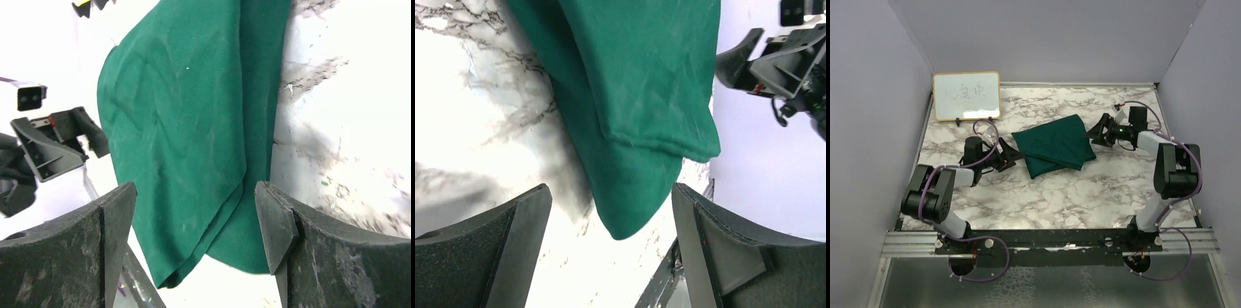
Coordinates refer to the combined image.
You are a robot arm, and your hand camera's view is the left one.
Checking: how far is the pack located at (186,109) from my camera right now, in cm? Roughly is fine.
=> ~18 centimetres.
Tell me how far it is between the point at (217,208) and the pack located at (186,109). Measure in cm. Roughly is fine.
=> ~7 centimetres.
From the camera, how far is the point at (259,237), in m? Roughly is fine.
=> ~0.17 metres.
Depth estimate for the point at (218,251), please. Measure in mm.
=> ~188 millimetres.
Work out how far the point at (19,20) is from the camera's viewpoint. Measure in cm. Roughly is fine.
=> ~63 centimetres.
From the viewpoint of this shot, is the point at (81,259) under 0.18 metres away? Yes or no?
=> Yes.
